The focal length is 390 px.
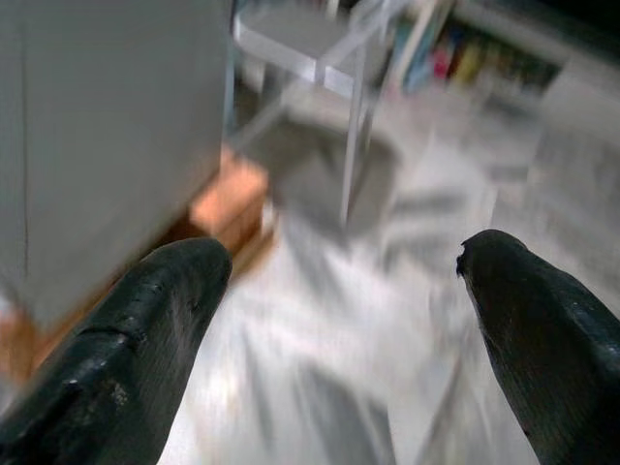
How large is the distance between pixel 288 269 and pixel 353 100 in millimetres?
441

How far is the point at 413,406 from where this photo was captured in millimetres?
862

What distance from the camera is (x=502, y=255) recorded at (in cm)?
8.6

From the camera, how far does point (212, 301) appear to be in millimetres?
96

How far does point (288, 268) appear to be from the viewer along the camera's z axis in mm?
1010

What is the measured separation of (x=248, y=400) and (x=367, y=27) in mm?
782

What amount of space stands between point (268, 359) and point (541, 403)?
0.837 m

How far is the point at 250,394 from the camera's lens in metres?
0.806

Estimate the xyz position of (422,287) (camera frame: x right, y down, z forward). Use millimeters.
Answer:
(307, 165, 1075)

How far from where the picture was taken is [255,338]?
2.877 feet

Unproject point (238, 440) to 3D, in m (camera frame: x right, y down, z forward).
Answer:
(-0.138, 0.410, 0.752)

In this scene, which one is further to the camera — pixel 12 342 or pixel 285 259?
pixel 285 259

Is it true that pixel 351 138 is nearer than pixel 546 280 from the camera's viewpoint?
No

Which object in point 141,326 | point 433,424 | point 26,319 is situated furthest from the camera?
point 433,424

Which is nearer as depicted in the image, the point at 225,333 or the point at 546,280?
the point at 546,280

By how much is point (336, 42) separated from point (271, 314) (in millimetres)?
705

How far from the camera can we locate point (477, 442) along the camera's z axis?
2.776ft

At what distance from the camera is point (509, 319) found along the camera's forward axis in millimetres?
80

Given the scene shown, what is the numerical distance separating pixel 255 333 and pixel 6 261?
1.739 feet

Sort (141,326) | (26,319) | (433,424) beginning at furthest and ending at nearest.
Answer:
(433,424), (26,319), (141,326)

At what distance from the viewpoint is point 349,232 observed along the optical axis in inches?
44.99

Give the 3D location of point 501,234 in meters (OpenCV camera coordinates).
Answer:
(0.046, 0.002, 0.094)

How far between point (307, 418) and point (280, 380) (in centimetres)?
9.3
